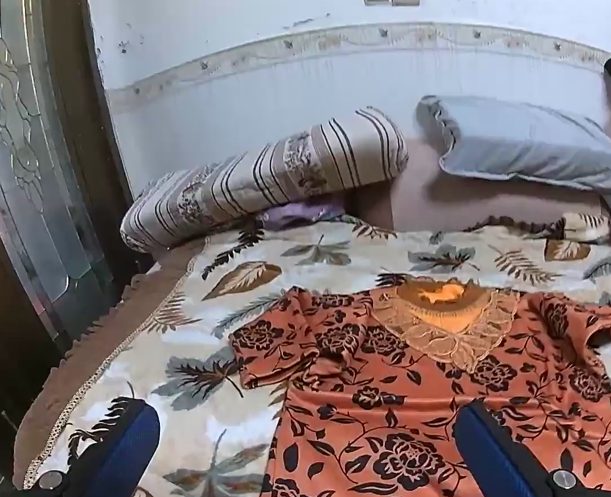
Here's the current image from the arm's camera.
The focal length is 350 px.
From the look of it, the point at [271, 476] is 0.30 m from the camera.
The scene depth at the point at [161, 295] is 0.71 m.
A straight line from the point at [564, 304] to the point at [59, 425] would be 0.82 m long.
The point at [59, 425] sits 0.38 m from the camera.
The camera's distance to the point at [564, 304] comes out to 0.43 m.
